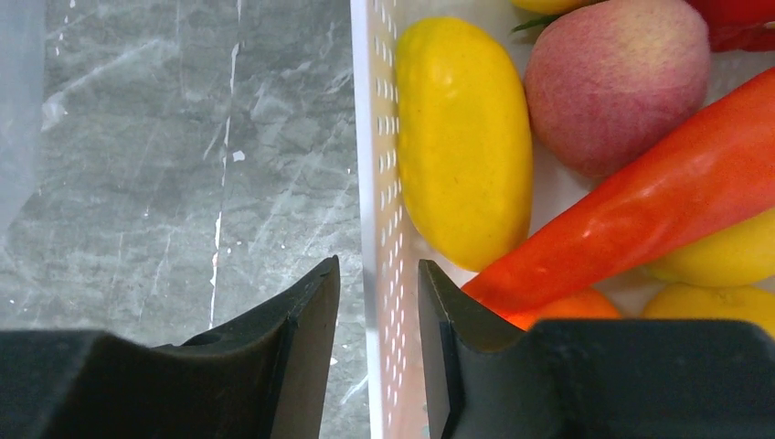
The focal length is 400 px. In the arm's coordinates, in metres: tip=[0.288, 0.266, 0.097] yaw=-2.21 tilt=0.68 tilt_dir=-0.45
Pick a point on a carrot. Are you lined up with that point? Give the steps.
Carrot: pixel (585, 305)
Going straight down, the gripper lands at: (381, 263)
Offset right in the picture ~ 0.086 m
Offset up in the picture ~ -0.026 m
Picture right, in the arm's axes = (cos(yaw), sin(yaw)) = (cos(-2.21), sin(-2.21)) = (-0.597, -0.803)
Picture up, in the arm's axes = (-sin(yaw), cos(yaw)) = (0.803, -0.597)
Move = offset right * picture right + offset up * picture up = 0.086 * (-0.597, -0.803) + (-0.026) * (0.803, -0.597) = (-0.072, -0.054) m
Goal = tip + move = (0.288, 0.266) + (-0.072, -0.054) = (0.216, 0.212) m
Length of the move = sqrt((-0.072)**2 + (-0.054)**2) = 0.090 m
Lined up (within 0.02 m)? 0.090 >= 0.02, so no
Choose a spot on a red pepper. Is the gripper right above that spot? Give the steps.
Red pepper: pixel (695, 187)
Going straight down, the gripper lands at: (381, 263)
Offset right in the picture ~ 0.108 m
Offset up in the picture ~ 0.032 m
Picture right, in the arm's axes = (cos(yaw), sin(yaw)) = (cos(-2.21), sin(-2.21)) = (-0.597, -0.803)
Picture up, in the arm's axes = (-sin(yaw), cos(yaw)) = (0.803, -0.597)
Move = offset right * picture right + offset up * picture up = 0.108 * (-0.597, -0.803) + 0.032 * (0.803, -0.597) = (-0.039, -0.106) m
Goal = tip + move = (0.288, 0.266) + (-0.039, -0.106) = (0.249, 0.160) m
Length of the move = sqrt((-0.039)**2 + (-0.106)**2) = 0.113 m
Lined up (within 0.02 m)? 0.113 >= 0.02, so no
